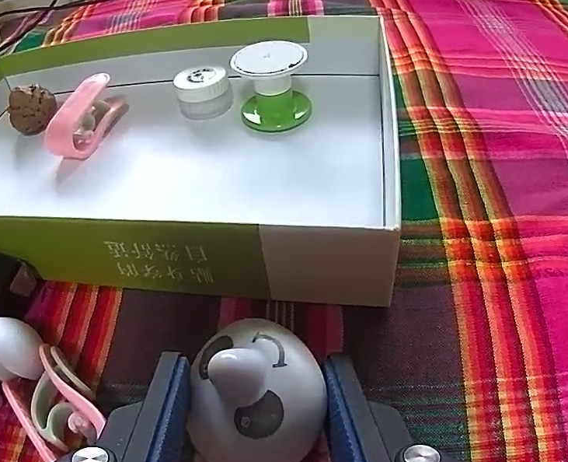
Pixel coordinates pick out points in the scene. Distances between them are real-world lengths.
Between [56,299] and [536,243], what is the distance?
179mm

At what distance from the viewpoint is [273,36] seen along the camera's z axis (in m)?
0.232

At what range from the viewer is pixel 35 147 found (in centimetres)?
23.4

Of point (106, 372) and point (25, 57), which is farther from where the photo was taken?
point (25, 57)

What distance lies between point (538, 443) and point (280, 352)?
79 millimetres

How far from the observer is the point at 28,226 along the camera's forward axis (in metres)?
0.142

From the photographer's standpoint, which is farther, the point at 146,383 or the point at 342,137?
the point at 342,137

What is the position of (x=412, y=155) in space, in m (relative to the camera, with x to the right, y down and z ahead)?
(0.055, -0.032, 0.197)

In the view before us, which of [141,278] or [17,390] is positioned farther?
[141,278]

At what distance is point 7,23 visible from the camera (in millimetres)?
434

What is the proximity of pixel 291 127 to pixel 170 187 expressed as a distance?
0.201 ft

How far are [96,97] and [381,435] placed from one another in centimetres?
20.0

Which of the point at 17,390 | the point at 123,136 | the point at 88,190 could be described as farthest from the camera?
the point at 123,136

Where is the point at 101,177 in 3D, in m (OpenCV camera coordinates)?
(-0.083, -0.025, 0.207)

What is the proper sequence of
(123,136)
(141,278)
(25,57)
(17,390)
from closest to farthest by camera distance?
(17,390)
(141,278)
(123,136)
(25,57)

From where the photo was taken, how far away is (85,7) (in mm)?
405

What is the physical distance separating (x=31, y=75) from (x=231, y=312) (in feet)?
0.732

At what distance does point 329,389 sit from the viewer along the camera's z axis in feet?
0.356

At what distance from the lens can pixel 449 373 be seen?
0.429 feet

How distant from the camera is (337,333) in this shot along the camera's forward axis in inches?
5.66

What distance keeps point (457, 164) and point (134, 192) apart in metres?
0.137

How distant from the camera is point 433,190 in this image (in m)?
0.182

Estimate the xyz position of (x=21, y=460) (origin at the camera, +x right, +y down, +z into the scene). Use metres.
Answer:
(-0.081, 0.071, 0.120)
